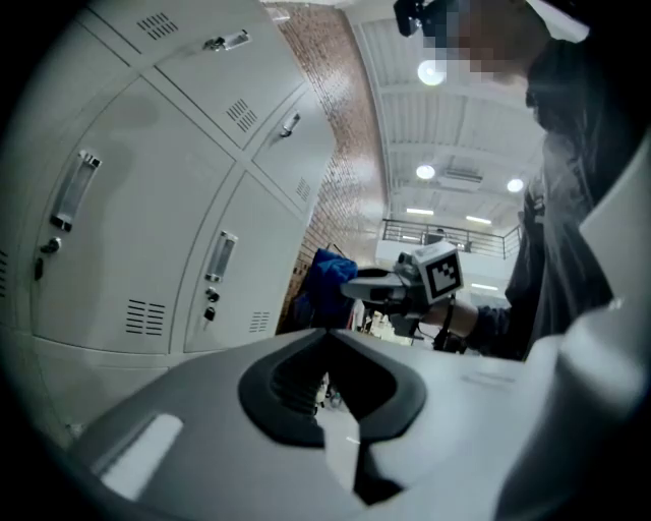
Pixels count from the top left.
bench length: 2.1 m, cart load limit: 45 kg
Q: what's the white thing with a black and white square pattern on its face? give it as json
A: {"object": "cube with a printed marker"}
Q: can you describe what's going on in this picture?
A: a wrist or gripper camera looks out past a pair of dark fingers in a big indoor space with a high white ceiling and round lights. a row of pale metal lockers with handles and keys runs along the left, next to a brick wall. on the right a person in dark clothes is leaning in, and there's something bright blue in the background.
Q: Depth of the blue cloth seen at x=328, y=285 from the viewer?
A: Approx. 8.8 in.
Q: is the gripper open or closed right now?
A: looks partly open
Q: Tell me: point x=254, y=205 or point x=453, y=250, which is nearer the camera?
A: Point x=453, y=250.
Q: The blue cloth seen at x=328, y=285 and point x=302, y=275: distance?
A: Approx. 39.8 in.
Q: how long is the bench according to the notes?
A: 2.1 m
